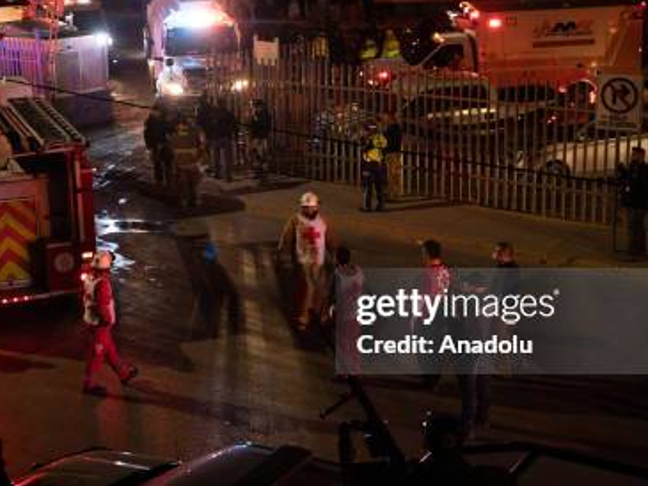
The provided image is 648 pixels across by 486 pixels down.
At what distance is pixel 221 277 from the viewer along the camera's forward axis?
14.5 meters

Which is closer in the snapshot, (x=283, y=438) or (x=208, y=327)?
(x=283, y=438)

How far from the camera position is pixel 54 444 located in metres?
9.98

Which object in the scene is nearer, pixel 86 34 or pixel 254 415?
pixel 254 415

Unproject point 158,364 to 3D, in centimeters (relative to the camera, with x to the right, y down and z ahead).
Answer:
(-166, 123, 1176)

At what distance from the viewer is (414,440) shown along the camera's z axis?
9.99 m

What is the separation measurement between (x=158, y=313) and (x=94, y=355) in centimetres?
237

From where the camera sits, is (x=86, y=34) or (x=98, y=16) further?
(x=98, y=16)

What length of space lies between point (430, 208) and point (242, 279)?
3.56m

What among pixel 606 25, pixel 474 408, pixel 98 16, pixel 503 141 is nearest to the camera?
pixel 474 408

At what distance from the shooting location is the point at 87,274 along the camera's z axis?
429 inches

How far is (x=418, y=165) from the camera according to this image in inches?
682

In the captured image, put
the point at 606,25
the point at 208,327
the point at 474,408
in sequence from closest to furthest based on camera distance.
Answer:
the point at 474,408 → the point at 208,327 → the point at 606,25

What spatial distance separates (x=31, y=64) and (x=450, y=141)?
10.5 metres

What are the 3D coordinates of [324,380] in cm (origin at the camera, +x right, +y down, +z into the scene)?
(0, 132, 1132)

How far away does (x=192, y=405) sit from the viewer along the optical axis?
35.3 ft

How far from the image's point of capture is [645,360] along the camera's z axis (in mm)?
11668

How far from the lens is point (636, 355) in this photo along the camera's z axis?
11772 millimetres

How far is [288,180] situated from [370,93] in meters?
2.24

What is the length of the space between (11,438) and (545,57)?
53.6 ft

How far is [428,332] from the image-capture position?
11.4m

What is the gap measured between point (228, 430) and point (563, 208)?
721 cm

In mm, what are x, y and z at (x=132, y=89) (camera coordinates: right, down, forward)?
(-4585, -3676, 27701)
